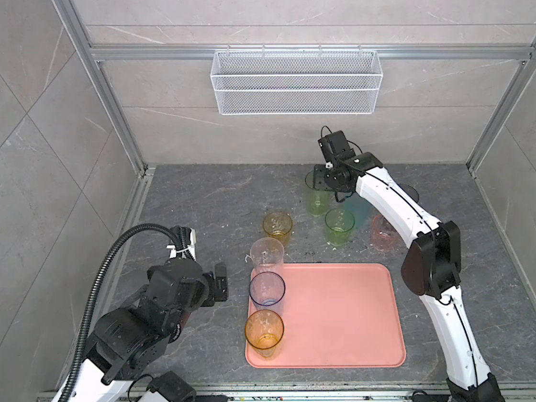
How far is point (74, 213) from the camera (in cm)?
89.5
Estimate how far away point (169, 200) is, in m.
1.139
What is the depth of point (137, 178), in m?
1.273
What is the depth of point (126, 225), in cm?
112.3
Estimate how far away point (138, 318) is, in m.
0.475
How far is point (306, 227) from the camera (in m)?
1.071
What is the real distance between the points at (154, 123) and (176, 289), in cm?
80.0
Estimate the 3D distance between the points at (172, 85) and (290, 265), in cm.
63.4
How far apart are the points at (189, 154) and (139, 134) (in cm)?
17.3
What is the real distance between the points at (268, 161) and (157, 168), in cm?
39.4
